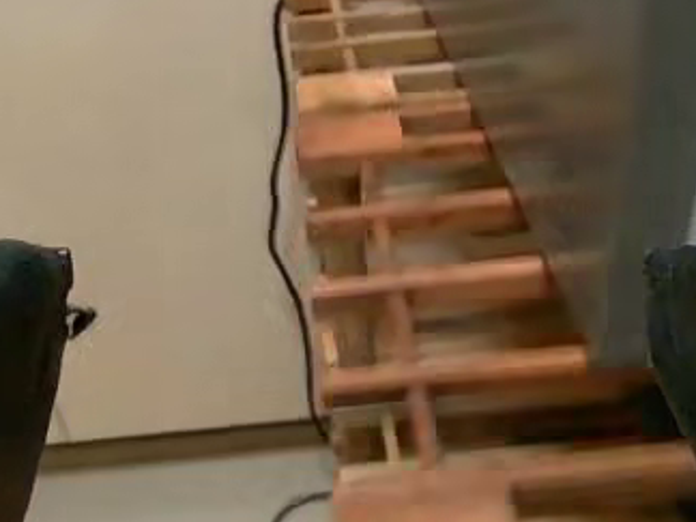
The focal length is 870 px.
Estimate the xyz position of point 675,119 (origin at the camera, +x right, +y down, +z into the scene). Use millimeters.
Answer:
(81, -35, 218)

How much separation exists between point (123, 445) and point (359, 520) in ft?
2.708

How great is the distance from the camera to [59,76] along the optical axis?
66.3 centimetres

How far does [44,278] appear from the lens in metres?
0.090

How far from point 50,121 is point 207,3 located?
0.559 ft

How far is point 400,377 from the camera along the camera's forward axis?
282 mm

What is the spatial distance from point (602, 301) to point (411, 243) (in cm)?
10.2

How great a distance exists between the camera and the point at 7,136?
69.7 cm

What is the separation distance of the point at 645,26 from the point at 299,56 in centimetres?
29.2

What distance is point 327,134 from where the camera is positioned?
395mm

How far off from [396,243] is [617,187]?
12.1 cm

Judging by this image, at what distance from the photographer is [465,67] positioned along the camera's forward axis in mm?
413

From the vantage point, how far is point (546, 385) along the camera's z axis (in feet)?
0.944

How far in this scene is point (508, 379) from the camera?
0.283 m

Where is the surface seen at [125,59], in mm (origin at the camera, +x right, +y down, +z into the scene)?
(-173, -156, 654)

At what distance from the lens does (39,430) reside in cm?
9.2

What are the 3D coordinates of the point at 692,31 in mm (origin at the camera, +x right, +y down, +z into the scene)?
(79, -53, 201)
